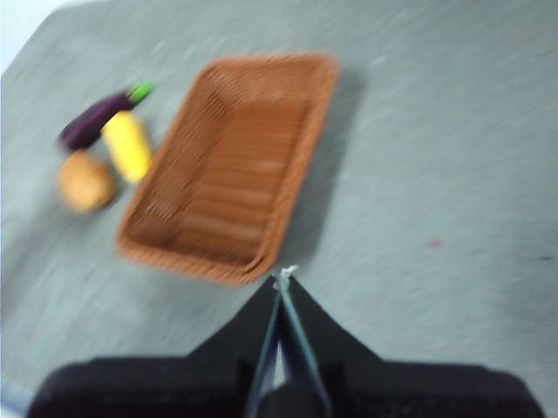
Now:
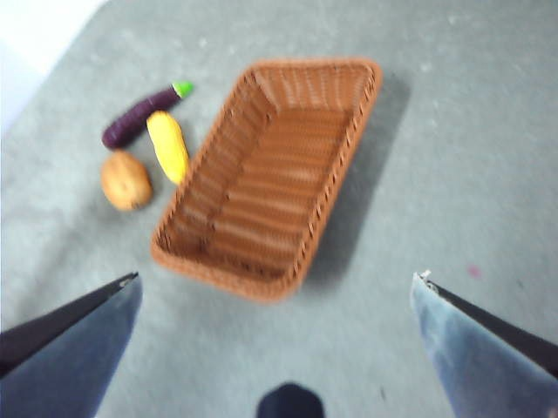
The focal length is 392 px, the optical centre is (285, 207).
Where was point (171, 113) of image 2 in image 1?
[131, 113]
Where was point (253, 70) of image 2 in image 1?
[212, 69]
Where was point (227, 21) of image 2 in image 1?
[185, 22]
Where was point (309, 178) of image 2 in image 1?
[274, 168]
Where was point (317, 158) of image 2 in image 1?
[281, 148]
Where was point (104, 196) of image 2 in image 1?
[63, 199]
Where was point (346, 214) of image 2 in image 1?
[312, 200]
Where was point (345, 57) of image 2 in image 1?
[303, 53]
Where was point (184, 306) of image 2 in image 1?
[154, 301]
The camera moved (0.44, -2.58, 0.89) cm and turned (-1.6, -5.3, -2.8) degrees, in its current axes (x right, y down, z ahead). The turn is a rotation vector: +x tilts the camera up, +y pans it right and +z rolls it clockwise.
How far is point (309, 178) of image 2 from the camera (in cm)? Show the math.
Same point in image 1: (274, 168)
Lens distortion: small
Without the rotation = (274, 168) rotated by (1.6, 5.3, 2.8) degrees = (313, 157)
Shift in y = 157 - 178 = -21 px
Pixels from centre = 157 - 207 = -50 px
Depth = (focal length × move down - pixels from centre × move ahead) / shift = (392 × (-2.58) - (-50) × 0.89) / (-21) = (-1011.36 - (-44.5)) / (-21) = -966.86 / (-21) = 46.0 cm
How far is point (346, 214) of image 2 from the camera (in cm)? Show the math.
Same point in image 1: (312, 200)
Lens distortion: small
Without the rotation = (312, 200) rotated by (1.6, 5.3, 2.8) degrees = (349, 191)
Shift in y = 191 - 214 = -23 px
Pixels from centre = 191 - 207 = -16 px
Depth = (focal length × move down - pixels from centre × move ahead) / shift = (392 × (-2.58) - (-16) × 0.89) / (-23) = (-1011.36 - (-14.24)) / (-23) = -997.12 / (-23) = 43.4 cm
